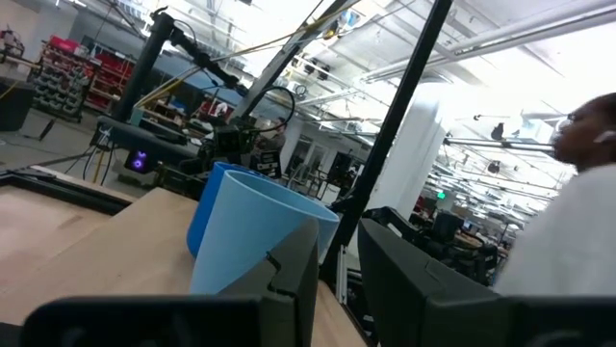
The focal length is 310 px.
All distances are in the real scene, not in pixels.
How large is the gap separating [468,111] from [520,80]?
30.63 inches

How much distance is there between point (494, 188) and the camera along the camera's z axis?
15.109 feet

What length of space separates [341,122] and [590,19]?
305.8 cm

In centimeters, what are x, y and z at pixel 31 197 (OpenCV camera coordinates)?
(-50.4, 3.6, 55.7)

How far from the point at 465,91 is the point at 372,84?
1340 millimetres

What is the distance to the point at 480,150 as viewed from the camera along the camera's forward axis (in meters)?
4.744

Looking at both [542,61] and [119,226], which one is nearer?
[119,226]

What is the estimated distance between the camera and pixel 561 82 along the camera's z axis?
3.327 meters

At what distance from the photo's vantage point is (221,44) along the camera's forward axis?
15.086ft

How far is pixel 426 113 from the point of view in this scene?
13.793 ft

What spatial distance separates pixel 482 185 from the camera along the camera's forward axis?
4.687 meters

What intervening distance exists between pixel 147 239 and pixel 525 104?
487.4 cm

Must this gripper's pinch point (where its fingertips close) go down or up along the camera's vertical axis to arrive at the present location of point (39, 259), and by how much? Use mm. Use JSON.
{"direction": "down", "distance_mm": 89}

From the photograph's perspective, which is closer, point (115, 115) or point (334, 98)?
point (115, 115)

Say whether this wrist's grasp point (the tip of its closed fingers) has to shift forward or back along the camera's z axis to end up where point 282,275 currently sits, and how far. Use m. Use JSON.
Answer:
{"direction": "back", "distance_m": 0.044}

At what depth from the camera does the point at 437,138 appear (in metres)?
4.193

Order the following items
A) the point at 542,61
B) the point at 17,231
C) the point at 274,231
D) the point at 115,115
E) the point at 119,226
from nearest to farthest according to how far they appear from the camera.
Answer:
the point at 274,231 → the point at 119,226 → the point at 17,231 → the point at 115,115 → the point at 542,61

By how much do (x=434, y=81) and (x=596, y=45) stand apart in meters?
1.738

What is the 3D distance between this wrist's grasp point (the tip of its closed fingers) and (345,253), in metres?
0.754

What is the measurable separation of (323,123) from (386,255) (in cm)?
495.5

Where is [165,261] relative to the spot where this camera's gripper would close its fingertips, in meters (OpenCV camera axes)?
(-0.123, 0.046, 0.131)

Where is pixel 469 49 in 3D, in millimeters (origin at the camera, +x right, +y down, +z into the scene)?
(1724, -1386, 3369)

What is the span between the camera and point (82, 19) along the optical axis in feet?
13.450

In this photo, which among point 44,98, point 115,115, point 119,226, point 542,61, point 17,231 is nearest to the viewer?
point 119,226

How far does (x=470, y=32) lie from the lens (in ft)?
10.752

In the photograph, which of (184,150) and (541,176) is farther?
(541,176)

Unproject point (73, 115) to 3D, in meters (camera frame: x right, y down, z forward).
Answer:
(-3.205, -0.838, 4.179)
